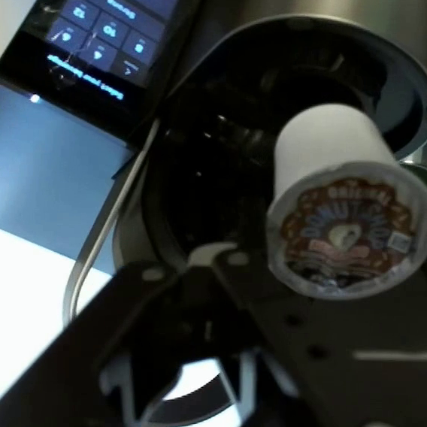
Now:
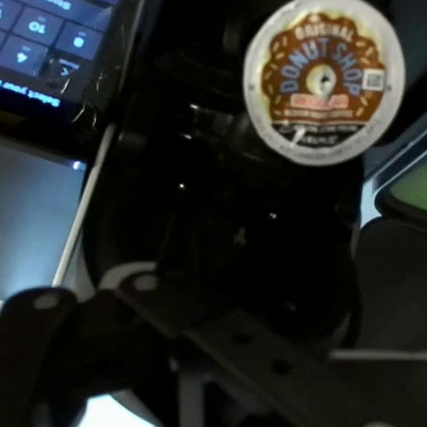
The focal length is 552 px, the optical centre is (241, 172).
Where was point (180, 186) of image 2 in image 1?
[197, 173]
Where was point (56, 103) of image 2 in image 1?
[120, 96]
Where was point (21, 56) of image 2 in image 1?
[97, 54]
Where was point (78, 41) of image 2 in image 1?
[138, 47]
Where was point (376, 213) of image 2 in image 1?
hidden
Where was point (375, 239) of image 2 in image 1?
hidden
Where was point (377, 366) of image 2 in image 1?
on the gripper
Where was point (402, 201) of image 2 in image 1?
hidden
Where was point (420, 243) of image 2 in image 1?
hidden
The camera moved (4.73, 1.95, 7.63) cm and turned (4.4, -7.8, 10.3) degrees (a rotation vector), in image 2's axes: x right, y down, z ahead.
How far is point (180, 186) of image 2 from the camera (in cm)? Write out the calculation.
Same point in image 1: (197, 173)
Lens distortion: small
Without the rotation = (197, 173) rotated by (-4.4, 7.8, -10.3) degrees = (277, 216)
Parallax in x = 277 - 180 = 97 px
Pixels from centre = 277 - 241 = 36 px
Depth = (focal length · move right - pixels from centre · move ahead) / parallax = (552 · 4.73 - 36 · 7.63) / 97 = (2610.96 - 274.68) / 97 = 2336.28 / 97 = 24.1 cm
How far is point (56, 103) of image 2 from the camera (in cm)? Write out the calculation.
Same point in image 1: (120, 96)
Lens distortion: small
Without the rotation = (120, 96) rotated by (-4.4, 7.8, -10.3) degrees = (190, 155)
Parallax in x = 190 - 56 = 134 px
Pixels from centre = 190 - 241 = -51 px
Depth = (focal length · move right - pixels from centre · move ahead) / parallax = (552 · 4.73 - (-51) · 7.63) / 134 = (2610.96 - (-389.13)) / 134 = 3000.09 / 134 = 22.4 cm
